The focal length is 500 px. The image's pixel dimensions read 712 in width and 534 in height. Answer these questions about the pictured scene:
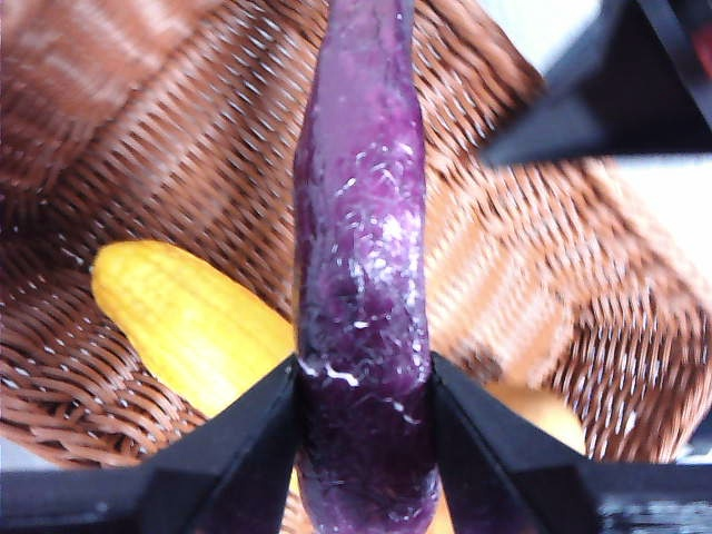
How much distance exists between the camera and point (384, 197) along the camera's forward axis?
0.109 m

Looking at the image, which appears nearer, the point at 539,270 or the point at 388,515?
the point at 388,515

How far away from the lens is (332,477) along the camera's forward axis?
112mm

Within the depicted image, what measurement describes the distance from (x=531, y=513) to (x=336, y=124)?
0.278 feet

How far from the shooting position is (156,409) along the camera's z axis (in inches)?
8.38

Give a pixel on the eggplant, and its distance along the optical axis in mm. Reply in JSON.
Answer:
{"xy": [363, 256], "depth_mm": 109}

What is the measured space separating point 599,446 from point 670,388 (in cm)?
4.4

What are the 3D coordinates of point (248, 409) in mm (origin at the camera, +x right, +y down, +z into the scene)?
(-23, 28, 100)

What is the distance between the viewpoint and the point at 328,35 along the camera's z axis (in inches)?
4.89

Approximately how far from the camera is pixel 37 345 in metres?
0.195

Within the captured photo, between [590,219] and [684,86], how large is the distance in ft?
0.278

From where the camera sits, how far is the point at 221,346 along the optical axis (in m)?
0.203

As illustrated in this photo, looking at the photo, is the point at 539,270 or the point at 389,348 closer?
the point at 389,348

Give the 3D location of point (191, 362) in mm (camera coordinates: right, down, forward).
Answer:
(-68, 37, 200)

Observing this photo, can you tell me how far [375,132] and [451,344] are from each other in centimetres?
17.2

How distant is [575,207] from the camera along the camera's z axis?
0.233m

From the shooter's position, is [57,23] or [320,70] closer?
[320,70]

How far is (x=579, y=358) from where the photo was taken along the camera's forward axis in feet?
0.909
